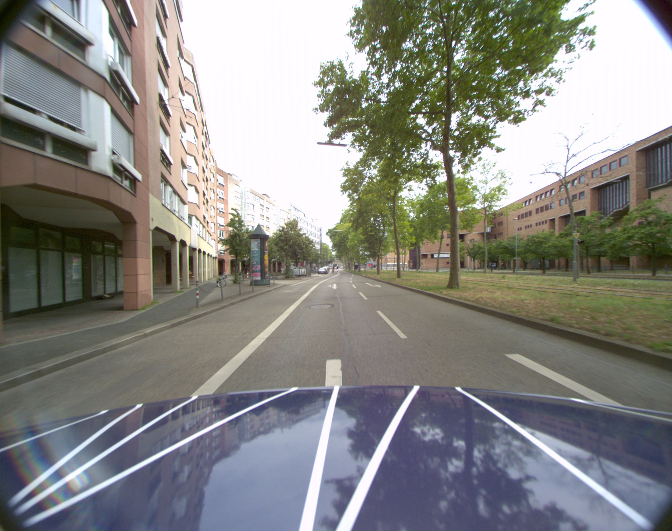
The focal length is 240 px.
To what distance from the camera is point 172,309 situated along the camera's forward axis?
9.49 metres

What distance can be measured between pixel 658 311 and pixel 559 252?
106 feet

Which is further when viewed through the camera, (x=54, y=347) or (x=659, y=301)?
(x=659, y=301)

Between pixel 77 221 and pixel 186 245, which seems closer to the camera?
pixel 77 221

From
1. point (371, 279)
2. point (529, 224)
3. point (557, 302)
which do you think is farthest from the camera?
point (529, 224)

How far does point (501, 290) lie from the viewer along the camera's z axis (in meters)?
12.9

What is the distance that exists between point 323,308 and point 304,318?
176cm

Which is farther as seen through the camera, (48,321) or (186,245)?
(186,245)

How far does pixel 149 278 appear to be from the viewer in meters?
9.76

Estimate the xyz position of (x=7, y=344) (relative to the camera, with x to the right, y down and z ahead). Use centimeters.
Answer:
(-726, 167, 519)

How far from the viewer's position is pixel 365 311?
8.74 meters

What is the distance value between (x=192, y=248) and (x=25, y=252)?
1339cm

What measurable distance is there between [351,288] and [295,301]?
690 centimetres

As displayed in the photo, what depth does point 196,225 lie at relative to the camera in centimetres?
2255

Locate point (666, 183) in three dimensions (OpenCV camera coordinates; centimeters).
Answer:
(4912, -1254, 3519)

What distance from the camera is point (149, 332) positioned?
20.5 ft

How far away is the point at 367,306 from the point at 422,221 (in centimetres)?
3784

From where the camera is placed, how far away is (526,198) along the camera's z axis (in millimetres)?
67004

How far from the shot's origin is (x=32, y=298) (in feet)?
25.2

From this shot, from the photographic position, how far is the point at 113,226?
8093mm

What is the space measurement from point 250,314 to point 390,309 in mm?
5235

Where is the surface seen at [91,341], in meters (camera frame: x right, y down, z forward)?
(-5.66, 1.69, 5.43)

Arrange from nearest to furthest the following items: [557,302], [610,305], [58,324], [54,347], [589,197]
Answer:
1. [54,347]
2. [58,324]
3. [610,305]
4. [557,302]
5. [589,197]
